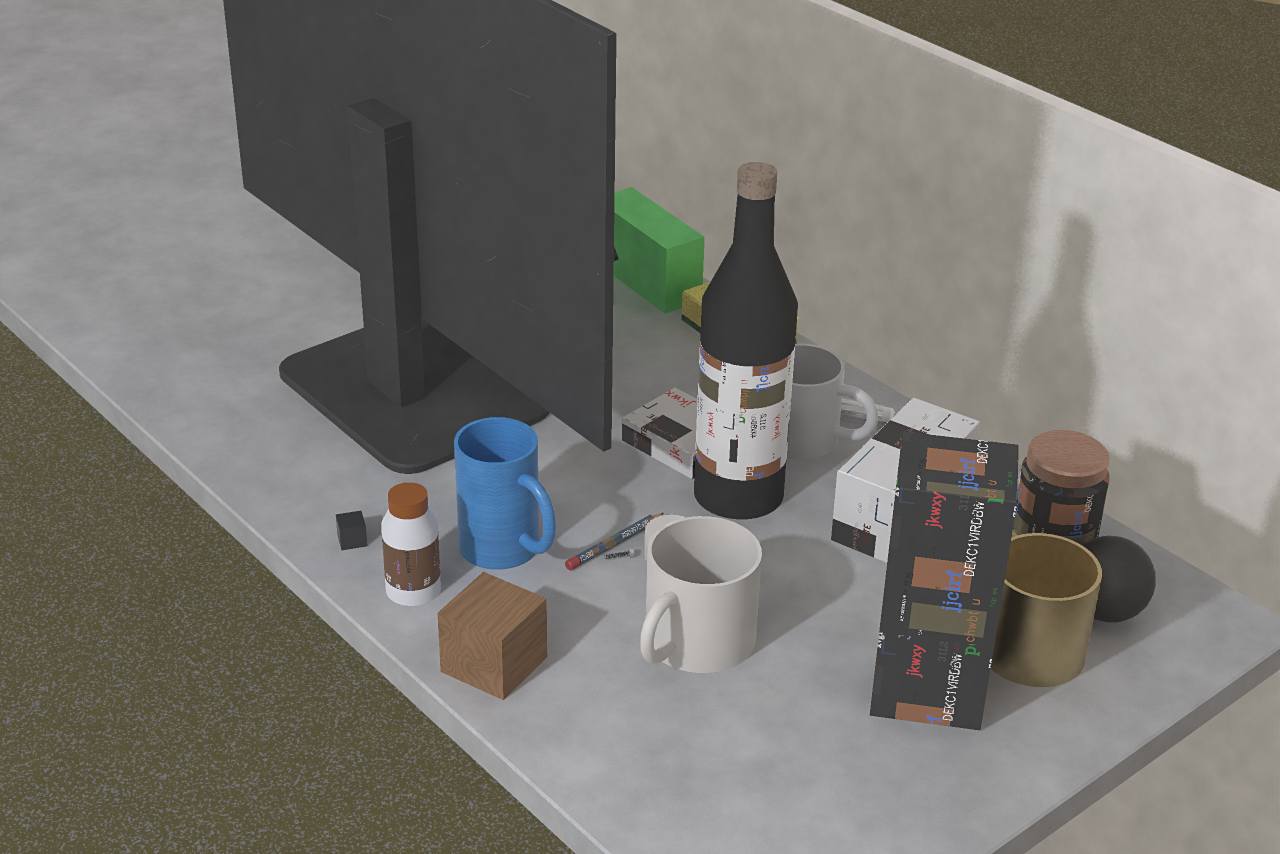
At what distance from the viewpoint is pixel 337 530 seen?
1.557m

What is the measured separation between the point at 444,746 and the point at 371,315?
3.366 ft

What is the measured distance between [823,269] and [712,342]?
0.834 m

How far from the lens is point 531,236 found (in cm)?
148.1

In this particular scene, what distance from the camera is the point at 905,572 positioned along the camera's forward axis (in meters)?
1.320

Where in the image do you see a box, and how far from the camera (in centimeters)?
[944,579], 131.8 centimeters

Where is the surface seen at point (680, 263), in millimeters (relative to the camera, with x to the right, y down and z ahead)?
(39, -156, 1842)

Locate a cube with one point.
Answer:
[493,635]

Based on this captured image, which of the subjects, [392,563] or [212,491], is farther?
[212,491]

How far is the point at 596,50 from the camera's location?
1329 millimetres

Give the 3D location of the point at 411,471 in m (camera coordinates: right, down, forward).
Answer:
(-0.194, 0.038, 1.633)

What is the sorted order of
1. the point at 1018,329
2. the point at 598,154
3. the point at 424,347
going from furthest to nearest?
the point at 1018,329
the point at 424,347
the point at 598,154

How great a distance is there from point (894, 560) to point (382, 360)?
574 mm

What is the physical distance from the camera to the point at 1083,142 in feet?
6.359

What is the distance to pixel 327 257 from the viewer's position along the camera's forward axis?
6.370 ft

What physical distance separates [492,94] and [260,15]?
0.359m

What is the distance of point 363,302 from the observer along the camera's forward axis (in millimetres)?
1687

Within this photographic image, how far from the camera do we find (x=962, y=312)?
85.06 inches

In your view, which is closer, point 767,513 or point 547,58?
point 547,58
